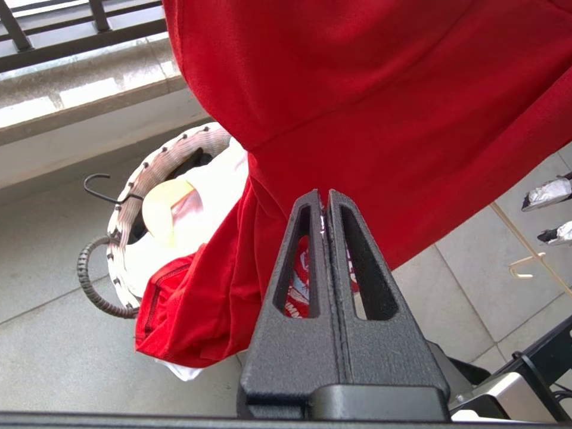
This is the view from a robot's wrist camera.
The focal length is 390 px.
Which one is deeper in the image, the spot at pixel [14, 143] or the spot at pixel [461, 342]? -> The spot at pixel [461, 342].
What's the z-distance of the spot at pixel [424, 276] from the camera (centimetres)? -> 104.0 centimeters.
Can you tell how far the spot at pixel [561, 304] is from the camera (centimetres)? -> 111.1 centimeters.
Let me know whether the spot at pixel [547, 46] is farther from the camera than 40 centimeters. Write 1 for yes and 0 for no. -> 0
